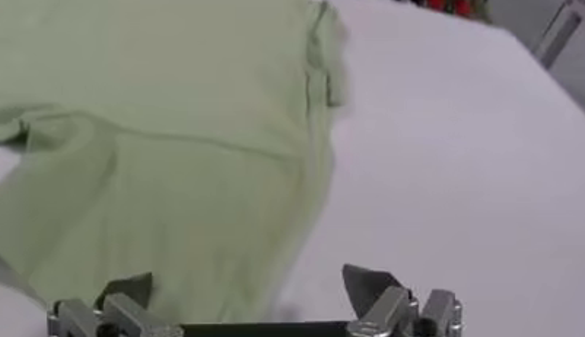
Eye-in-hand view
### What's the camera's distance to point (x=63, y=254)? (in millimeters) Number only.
229

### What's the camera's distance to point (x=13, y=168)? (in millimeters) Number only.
259

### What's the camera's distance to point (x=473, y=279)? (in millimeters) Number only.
305

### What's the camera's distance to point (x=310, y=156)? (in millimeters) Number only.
351

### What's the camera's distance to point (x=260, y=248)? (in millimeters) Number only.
269

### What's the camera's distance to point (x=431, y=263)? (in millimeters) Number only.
304

